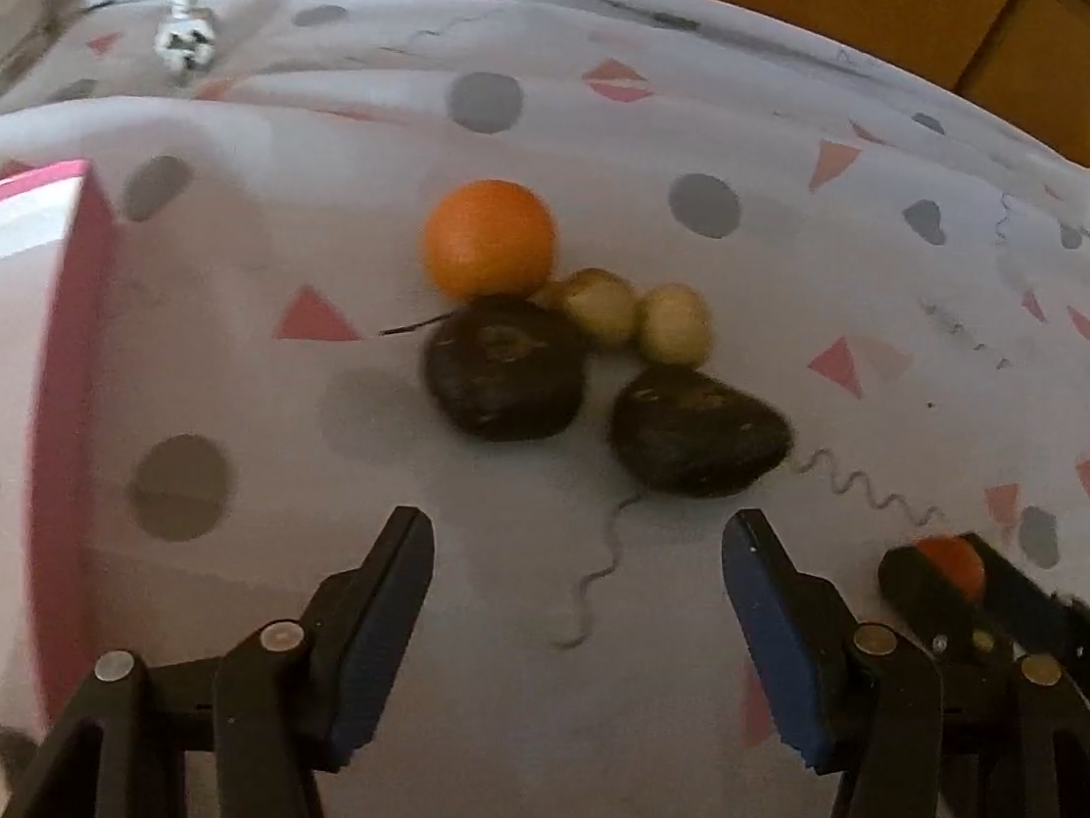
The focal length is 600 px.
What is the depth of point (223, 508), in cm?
12.9
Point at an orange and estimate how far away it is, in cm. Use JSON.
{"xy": [491, 237], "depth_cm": 16.3}
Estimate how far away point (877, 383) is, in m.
0.21
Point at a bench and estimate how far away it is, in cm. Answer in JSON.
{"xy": [876, 264], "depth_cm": 24.8}
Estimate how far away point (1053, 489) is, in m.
0.20
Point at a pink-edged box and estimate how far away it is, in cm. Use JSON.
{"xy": [77, 382], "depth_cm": 12.5}
